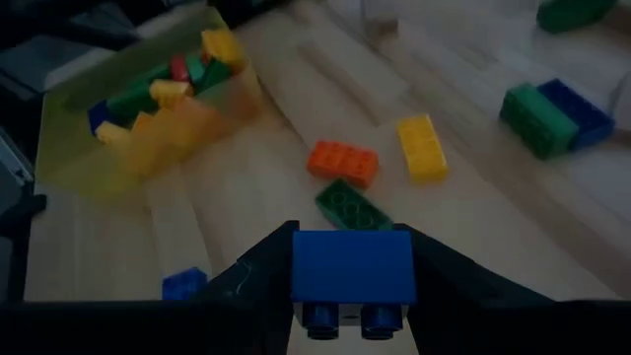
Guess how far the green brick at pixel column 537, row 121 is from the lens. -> ~0.264 m
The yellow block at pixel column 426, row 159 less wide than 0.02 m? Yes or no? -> no
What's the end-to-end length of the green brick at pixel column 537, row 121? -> ~0.068 m
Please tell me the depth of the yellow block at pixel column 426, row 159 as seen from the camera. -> ~0.280 m
